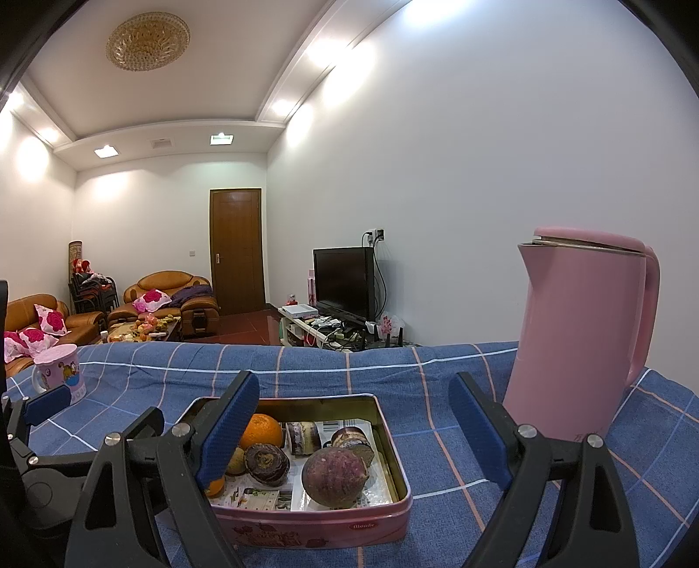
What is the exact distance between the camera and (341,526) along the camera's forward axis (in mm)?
121

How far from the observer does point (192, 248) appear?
3698 mm

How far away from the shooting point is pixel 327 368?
1.074 feet

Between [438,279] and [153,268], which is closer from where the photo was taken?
[438,279]

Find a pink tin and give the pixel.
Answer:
(315, 531)

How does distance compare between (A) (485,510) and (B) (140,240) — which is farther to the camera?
(B) (140,240)

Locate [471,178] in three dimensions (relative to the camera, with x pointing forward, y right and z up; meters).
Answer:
(1.053, 0.546, 0.563)

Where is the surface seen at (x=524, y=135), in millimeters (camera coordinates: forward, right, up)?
(760, 697, 668)

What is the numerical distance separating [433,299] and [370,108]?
4.742ft

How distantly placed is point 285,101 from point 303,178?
116.5 centimetres

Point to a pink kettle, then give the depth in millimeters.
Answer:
(581, 337), 155 millimeters

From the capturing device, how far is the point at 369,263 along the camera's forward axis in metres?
1.60

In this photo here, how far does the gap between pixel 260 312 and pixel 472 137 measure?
4.05 metres

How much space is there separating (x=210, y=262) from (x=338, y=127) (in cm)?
302.8

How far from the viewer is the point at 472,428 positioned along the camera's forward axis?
3.43 inches

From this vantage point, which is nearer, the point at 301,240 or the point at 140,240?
the point at 301,240

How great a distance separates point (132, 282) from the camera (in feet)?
10.41

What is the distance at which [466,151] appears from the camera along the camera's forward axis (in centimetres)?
103.7

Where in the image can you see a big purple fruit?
(335, 477)

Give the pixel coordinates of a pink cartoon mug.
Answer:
(61,378)

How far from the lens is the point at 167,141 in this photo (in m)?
2.79
